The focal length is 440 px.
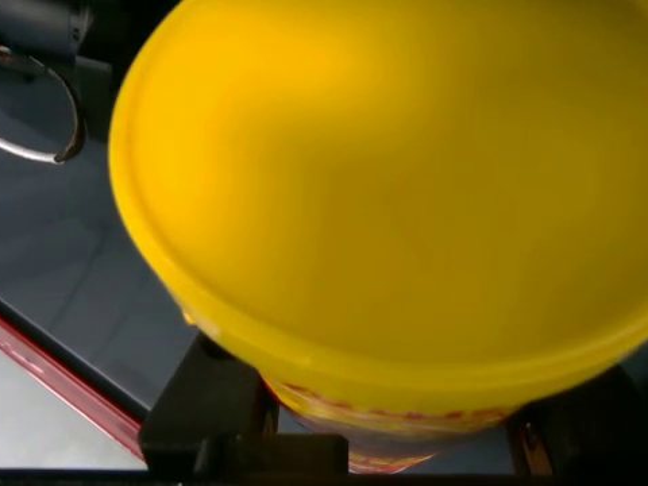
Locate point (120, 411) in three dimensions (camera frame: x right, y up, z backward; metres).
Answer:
(-0.134, -0.112, -0.300)

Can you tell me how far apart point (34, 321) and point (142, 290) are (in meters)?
0.077

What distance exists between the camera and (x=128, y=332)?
0.326m

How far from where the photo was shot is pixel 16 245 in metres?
0.372

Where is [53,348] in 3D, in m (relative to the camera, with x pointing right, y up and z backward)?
(-0.194, -0.076, -0.327)

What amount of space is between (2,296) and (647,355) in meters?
0.483

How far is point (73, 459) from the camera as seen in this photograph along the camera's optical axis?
1.130m

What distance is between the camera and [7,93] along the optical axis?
46.8 centimetres

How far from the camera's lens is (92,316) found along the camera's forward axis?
335mm

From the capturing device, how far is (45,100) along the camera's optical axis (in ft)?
1.518

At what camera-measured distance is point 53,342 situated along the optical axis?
0.327 m

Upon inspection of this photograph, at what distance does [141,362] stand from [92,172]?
195 millimetres

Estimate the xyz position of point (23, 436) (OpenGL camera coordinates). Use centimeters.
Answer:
(-76.7, -49.7, -116.9)

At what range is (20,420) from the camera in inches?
46.73

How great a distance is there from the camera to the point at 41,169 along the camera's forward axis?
415mm
